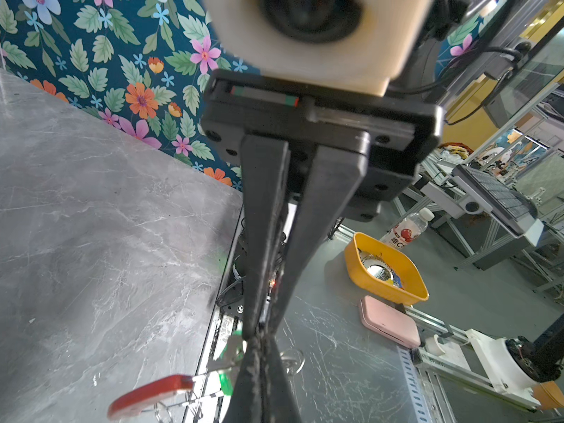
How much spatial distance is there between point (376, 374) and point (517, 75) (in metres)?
0.569

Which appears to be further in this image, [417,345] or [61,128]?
[417,345]

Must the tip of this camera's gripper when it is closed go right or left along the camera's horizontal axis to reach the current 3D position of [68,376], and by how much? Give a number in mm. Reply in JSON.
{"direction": "left", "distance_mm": 259}

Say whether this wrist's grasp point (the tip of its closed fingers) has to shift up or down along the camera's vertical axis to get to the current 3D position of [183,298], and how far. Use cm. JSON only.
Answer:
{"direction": "down", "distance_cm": 9.4}

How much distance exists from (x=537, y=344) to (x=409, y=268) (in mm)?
377

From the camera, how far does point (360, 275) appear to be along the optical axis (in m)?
0.644

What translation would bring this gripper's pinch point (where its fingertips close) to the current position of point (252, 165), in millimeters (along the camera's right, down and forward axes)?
(-4, -69, 4)

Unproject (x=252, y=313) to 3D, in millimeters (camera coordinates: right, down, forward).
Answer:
(-13, 39, 97)

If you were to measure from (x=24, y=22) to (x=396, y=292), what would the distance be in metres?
1.108

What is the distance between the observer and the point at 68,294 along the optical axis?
32.2cm

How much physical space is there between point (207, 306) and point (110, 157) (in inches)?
15.63

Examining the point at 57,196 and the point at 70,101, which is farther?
the point at 70,101

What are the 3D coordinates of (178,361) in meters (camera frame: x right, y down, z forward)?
(-0.159, 0.214, 0.347)

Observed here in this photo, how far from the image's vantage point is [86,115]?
566 mm

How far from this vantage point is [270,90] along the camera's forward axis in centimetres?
10.5

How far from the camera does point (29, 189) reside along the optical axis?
0.382 metres

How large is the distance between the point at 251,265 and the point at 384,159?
0.247 feet

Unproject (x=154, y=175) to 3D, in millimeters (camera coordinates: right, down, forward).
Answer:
(-315, -84, 558)

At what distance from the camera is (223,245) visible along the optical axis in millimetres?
531

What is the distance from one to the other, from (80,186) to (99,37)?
356mm

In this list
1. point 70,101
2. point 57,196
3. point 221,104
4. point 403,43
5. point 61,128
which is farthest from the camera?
point 70,101

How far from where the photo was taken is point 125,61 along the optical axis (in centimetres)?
56.0

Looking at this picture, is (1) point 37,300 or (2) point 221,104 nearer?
(2) point 221,104

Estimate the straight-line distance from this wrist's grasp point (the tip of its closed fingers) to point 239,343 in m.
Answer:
0.019

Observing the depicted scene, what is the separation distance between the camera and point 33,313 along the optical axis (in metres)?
0.289

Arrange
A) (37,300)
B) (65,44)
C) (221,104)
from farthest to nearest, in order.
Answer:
1. (65,44)
2. (37,300)
3. (221,104)

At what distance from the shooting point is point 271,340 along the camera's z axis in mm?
90
